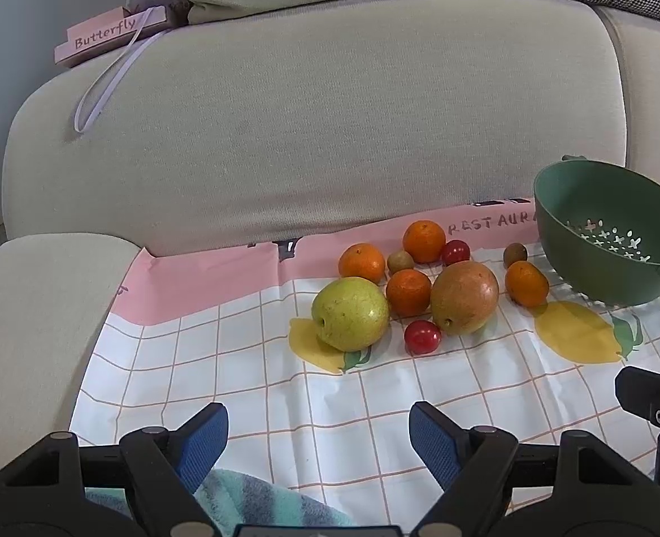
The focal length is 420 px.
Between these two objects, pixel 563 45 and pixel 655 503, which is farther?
pixel 563 45

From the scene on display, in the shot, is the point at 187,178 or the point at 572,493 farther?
the point at 187,178

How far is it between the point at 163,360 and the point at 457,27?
1.785 feet

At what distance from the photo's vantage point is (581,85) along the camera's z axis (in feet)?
1.629

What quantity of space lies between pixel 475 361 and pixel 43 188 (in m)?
0.608

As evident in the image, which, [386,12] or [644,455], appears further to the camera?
[386,12]

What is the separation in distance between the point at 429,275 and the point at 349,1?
38.1cm

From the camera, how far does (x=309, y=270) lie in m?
0.458

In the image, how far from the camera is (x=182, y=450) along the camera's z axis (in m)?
0.095

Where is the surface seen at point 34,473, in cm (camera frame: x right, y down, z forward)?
(-6.5, 4.3, 6.7)

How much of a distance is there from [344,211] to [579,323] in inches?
12.59

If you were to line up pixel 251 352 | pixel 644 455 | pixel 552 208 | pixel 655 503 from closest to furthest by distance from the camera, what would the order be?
pixel 655 503
pixel 644 455
pixel 251 352
pixel 552 208

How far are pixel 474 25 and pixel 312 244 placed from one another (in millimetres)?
372

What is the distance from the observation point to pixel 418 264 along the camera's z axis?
0.454m

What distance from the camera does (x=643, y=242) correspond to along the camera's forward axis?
16.13 inches

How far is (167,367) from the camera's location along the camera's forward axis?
396 mm

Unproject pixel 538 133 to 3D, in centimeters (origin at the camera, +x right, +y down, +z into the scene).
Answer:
(29.0, -19.3, 51.7)

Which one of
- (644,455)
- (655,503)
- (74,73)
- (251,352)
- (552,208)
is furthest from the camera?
(74,73)

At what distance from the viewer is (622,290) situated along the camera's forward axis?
0.322 metres

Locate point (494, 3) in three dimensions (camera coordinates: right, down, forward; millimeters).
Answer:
(233, -382, 482)

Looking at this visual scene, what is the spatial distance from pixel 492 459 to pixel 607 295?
344 mm

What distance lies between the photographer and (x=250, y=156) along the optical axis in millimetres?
515

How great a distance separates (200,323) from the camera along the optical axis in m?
0.438
